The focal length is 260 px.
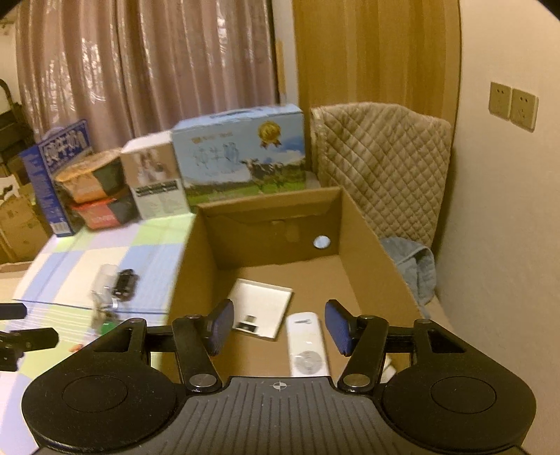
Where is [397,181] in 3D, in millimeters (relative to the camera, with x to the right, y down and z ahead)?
(330, -170, 669)

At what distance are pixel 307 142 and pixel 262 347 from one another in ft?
1.632

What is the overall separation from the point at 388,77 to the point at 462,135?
0.986 ft

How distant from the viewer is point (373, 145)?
0.617m

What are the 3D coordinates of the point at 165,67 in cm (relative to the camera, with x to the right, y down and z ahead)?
(-64.4, -99.5, 114.5)

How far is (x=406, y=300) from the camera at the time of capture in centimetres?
21.0

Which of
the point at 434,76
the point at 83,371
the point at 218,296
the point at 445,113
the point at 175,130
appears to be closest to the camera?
the point at 83,371

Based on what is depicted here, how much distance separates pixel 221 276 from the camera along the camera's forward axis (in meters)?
0.418

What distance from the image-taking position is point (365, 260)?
0.312 m

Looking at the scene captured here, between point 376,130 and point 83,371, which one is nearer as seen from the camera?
point 83,371

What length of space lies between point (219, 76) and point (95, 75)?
0.828 metres

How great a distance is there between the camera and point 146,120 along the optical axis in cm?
127.1

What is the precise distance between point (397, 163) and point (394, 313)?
0.538 m

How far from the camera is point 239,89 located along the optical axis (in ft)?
4.120

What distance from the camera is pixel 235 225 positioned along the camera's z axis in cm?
38.2

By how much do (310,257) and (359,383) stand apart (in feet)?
1.248

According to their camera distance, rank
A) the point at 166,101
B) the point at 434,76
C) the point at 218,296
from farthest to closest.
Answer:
the point at 166,101 → the point at 434,76 → the point at 218,296

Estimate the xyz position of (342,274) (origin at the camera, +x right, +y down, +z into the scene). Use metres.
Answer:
(0.101, 0.050, 0.406)

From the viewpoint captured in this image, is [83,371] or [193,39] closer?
[83,371]

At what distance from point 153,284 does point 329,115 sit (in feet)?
1.752

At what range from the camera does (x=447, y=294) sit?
2.612 feet

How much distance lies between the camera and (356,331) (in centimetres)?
9.2

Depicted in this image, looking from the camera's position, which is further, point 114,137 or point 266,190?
point 114,137
